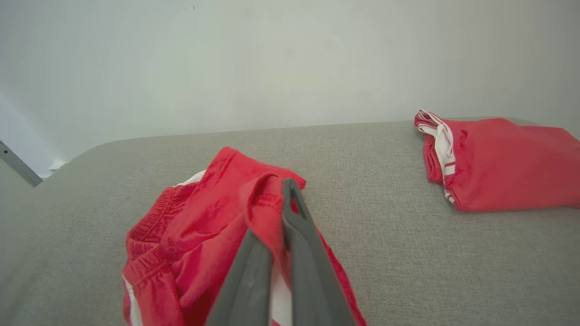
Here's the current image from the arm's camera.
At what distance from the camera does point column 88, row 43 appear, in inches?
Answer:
It's roughly 23 inches from the lens.
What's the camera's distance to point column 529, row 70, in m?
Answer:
Point column 529, row 70 sits about 0.44 meters away.
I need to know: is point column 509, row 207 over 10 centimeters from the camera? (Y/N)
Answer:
Y
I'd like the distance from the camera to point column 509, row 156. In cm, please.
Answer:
The depth is 25 centimeters.
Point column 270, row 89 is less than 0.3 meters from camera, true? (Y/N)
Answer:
N
